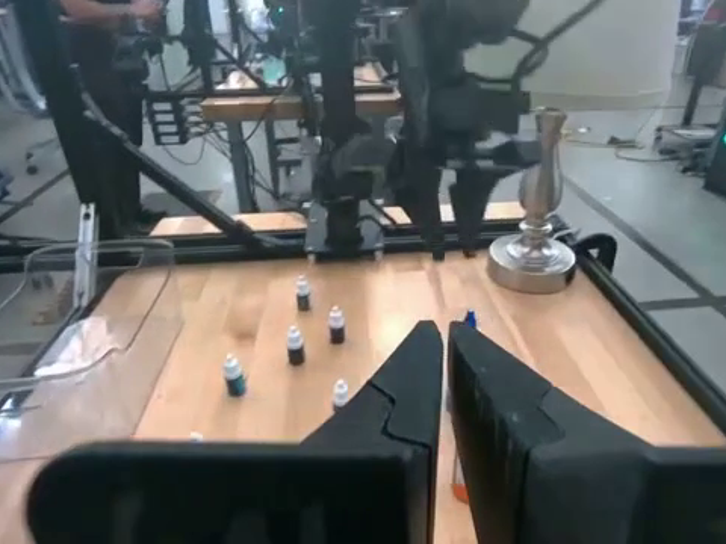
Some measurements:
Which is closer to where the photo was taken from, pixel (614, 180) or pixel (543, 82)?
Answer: pixel (543, 82)
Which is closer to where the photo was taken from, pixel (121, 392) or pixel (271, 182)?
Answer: pixel (121, 392)
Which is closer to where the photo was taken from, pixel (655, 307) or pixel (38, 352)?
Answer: pixel (38, 352)
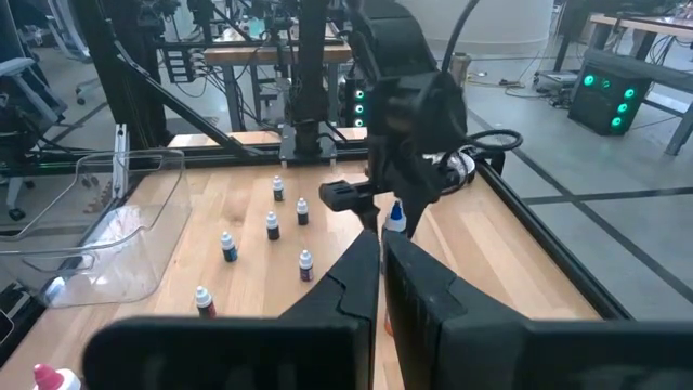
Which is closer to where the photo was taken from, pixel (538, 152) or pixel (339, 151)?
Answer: pixel (339, 151)
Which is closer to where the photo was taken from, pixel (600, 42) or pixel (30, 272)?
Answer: pixel (30, 272)
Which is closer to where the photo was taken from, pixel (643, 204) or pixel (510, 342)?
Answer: pixel (510, 342)
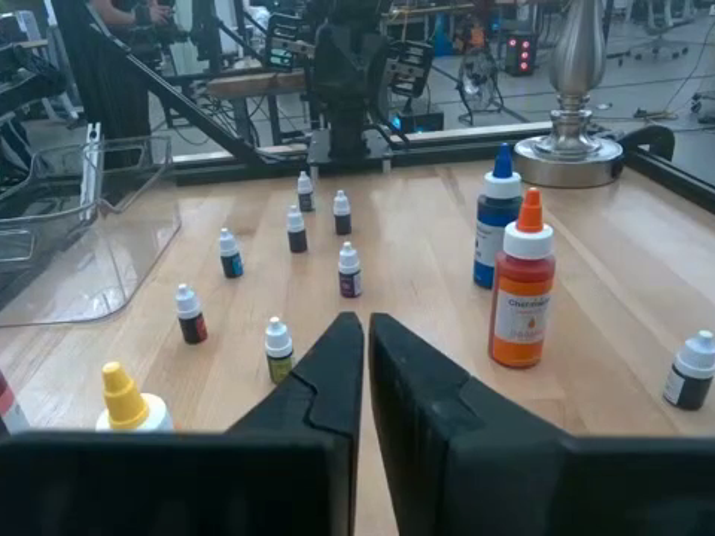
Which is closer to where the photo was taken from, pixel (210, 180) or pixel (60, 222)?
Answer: pixel (60, 222)
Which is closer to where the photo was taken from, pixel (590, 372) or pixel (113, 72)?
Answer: pixel (590, 372)
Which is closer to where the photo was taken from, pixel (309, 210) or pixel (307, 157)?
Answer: pixel (309, 210)
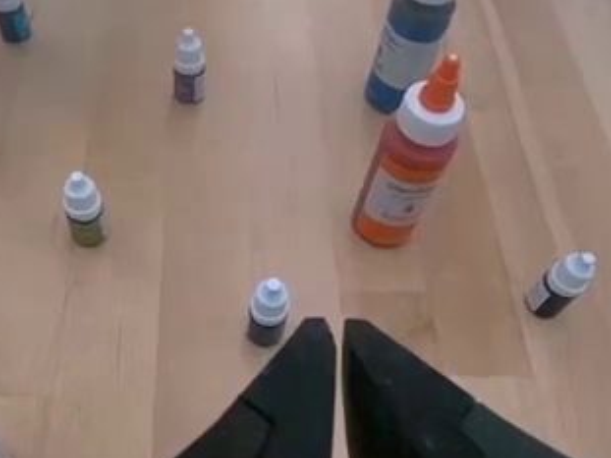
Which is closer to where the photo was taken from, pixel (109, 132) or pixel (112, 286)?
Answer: pixel (112, 286)
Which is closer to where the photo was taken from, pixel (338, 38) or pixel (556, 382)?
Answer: pixel (556, 382)
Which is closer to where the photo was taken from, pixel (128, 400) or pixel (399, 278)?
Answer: pixel (128, 400)
